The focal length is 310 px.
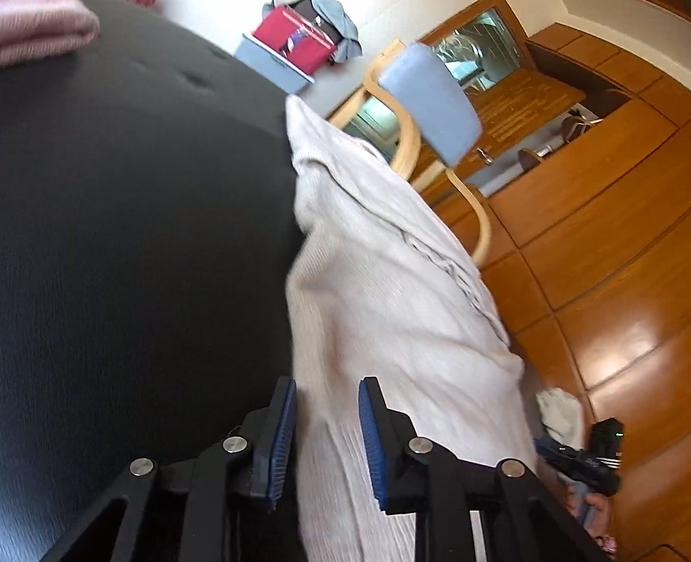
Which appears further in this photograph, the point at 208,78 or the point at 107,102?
the point at 208,78

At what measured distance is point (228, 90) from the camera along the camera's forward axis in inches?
11.09

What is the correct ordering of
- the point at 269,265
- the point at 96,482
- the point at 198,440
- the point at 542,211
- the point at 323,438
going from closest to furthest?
the point at 96,482
the point at 198,440
the point at 323,438
the point at 269,265
the point at 542,211

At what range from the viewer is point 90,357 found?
3.05 inches

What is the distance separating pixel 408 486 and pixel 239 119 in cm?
30.7

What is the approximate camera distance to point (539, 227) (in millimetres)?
1382

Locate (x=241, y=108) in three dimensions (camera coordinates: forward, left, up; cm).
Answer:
(27.9, 10.5, 18.3)

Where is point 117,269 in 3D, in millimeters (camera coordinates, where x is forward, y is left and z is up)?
(103, 93, 7)

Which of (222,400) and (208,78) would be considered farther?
(208,78)

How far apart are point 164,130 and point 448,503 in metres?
0.243

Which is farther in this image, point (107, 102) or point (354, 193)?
point (354, 193)

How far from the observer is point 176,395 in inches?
3.79

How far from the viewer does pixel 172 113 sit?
0.614ft

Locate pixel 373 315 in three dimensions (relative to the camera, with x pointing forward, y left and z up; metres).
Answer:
(0.222, -0.020, -0.025)

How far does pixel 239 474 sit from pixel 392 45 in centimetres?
97.3

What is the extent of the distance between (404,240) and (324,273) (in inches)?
6.17

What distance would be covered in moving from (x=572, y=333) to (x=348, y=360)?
54.49 inches

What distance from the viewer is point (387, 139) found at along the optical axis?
3287 millimetres

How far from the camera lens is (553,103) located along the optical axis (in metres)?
1.777

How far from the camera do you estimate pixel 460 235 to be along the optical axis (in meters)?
1.742

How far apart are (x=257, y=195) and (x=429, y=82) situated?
84.3 centimetres

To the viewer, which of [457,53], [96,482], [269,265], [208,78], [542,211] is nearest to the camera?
[96,482]

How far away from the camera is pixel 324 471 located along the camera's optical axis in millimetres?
117
